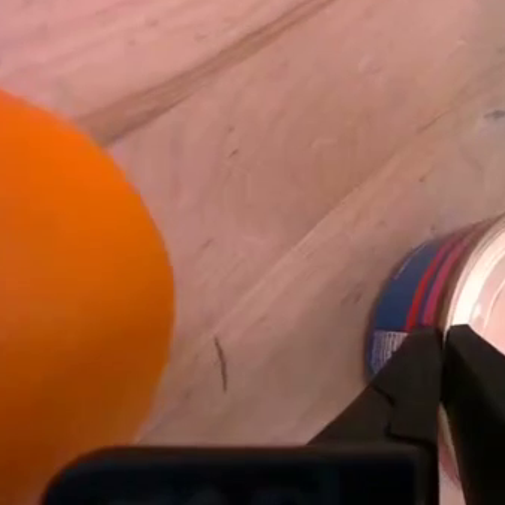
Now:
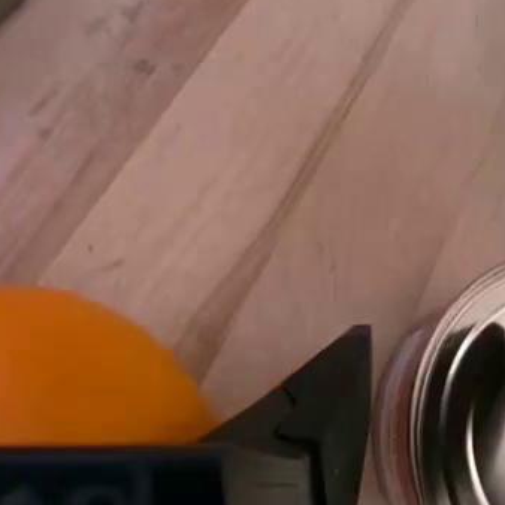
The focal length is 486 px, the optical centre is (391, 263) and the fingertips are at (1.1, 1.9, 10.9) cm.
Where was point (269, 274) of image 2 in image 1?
[161, 125]
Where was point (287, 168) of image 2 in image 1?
[232, 29]
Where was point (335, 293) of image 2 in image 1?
[225, 182]
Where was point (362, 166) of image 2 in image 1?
[310, 70]
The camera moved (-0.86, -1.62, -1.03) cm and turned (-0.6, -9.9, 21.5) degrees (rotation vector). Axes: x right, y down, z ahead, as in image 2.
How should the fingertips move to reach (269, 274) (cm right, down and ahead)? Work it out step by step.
Same point in image 1: (161, 125)
Lens distortion: small
With the camera's turn undone = (161, 125) rotated by (0.6, 9.9, -21.5) degrees = (223, 202)
Parallax in y = 202 - 274 = -72 px
Pixels from centre = 202 - 263 = -61 px
Depth = (focal length × move down - pixels from centre × move ahead) / parallax = (486 × (-1.62) - (-61) × (-1.03)) / (-72) = (-787.32 - 62.83) / (-72) = -850.15 / (-72) = 11.8 cm
Right of the camera = (x - centre x) × depth / focal length = (269 - 391) × 11.8 / 486 = -3.0 cm
Down from the camera = (y - centre y) × depth / focal length = (274 - 263) × 11.8 / 486 = 0.3 cm
From the fingertips = (right, down, depth) - fingertips = (-3.0, 0.3, 11.8) - (1.1, 1.9, 10.9) = (-4.1, -1.6, 0.9) cm
Between the fingers? maybe
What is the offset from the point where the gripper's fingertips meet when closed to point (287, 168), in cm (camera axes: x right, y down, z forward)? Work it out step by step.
Same point in image 1: (232, 29)
Lens distortion: small
With the camera's turn undone = (232, 29) rotated by (0.6, 9.9, -21.5) degrees = (248, 91)
Parallax in y = 91 - 168 = -77 px
Pixels from centre = 91 - 263 = -172 px
Depth = (focal length × move down - pixels from centre × move ahead) / parallax = (486 × (-1.62) - (-172) × (-1.03)) / (-77) = (-787.32 - 177.16) / (-77) = -964.48 / (-77) = 12.5 cm
Right of the camera = (x - centre x) × depth / focal length = (287 - 391) × 12.5 / 486 = -2.7 cm
Down from the camera = (y - centre y) × depth / focal length = (168 - 263) × 12.5 / 486 = -2.4 cm
From the fingertips = (right, down, depth) - fingertips = (-2.7, -2.4, 12.5) - (1.1, 1.9, 10.9) = (-3.8, -4.3, 1.6) cm
Between the fingers? no
